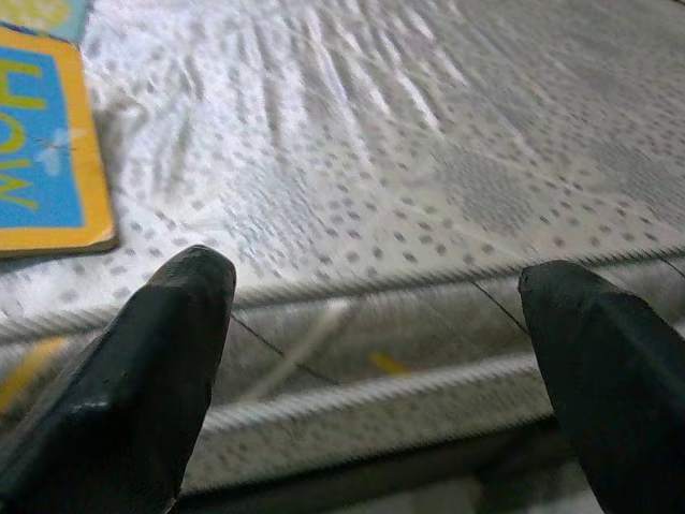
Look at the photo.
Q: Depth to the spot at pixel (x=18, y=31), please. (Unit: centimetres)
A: 29
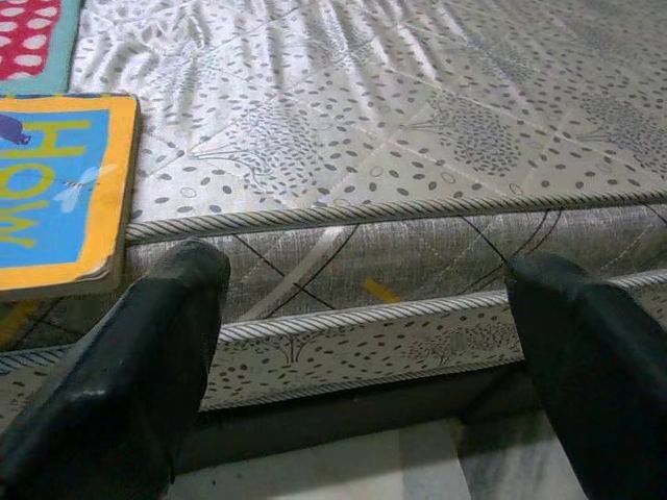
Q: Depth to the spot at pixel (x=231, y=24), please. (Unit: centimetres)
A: 43
